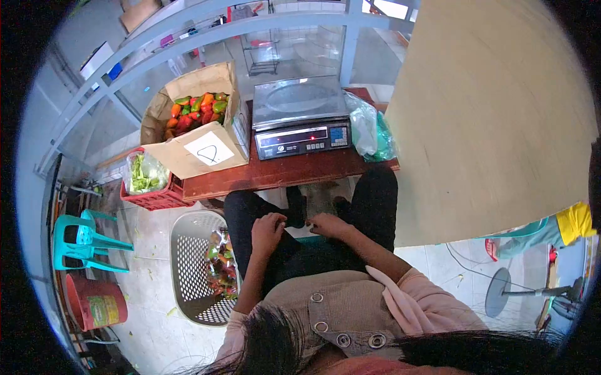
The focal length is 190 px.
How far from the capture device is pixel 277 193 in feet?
3.478

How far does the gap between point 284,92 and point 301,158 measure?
26.8 cm

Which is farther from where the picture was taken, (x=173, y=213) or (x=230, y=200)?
(x=173, y=213)

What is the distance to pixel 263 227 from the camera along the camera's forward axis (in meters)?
0.508

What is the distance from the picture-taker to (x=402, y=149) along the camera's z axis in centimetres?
65.4

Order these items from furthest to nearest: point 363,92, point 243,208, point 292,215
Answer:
point 292,215 > point 363,92 > point 243,208

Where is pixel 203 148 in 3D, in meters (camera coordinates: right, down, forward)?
(-0.318, -0.107, 0.512)

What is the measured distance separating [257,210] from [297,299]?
0.454 metres

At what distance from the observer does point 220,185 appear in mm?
666

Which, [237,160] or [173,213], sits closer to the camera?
[237,160]

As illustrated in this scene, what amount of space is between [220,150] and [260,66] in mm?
3527

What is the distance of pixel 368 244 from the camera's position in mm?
441

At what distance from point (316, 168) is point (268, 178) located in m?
0.174

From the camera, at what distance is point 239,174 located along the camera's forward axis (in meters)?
0.679

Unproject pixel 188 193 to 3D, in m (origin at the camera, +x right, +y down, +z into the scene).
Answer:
(-0.473, 0.037, 0.651)

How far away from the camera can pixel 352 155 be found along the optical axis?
2.285 feet

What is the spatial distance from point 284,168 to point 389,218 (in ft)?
1.317

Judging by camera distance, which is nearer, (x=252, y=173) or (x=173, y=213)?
(x=252, y=173)

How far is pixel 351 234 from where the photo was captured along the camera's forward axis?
46.2 centimetres

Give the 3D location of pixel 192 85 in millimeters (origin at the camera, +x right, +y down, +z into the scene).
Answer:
(-479, -406, 613)

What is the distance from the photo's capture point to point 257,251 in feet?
1.522

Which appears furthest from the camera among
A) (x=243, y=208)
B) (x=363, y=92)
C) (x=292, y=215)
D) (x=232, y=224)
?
(x=292, y=215)

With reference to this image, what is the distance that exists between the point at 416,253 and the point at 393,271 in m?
0.804
